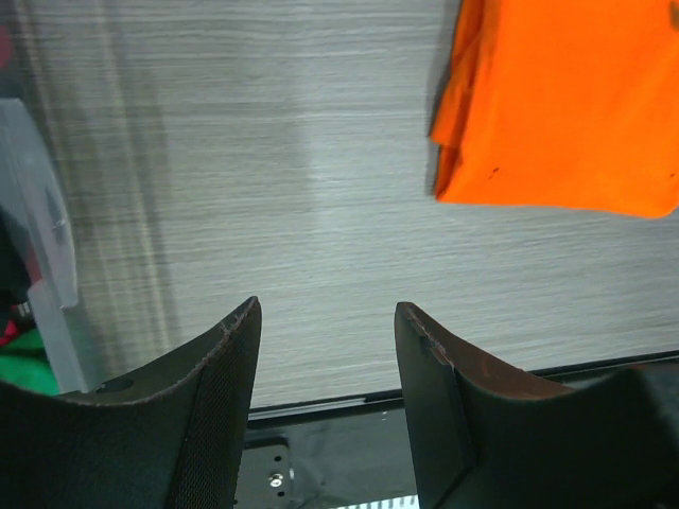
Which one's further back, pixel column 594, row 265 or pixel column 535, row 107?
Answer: Pixel column 594, row 265
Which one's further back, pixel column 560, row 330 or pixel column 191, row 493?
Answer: Pixel column 560, row 330
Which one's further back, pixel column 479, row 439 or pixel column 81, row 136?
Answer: Pixel column 81, row 136
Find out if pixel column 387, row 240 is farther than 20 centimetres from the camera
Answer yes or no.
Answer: Yes
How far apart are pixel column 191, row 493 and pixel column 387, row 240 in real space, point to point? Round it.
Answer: 25 centimetres
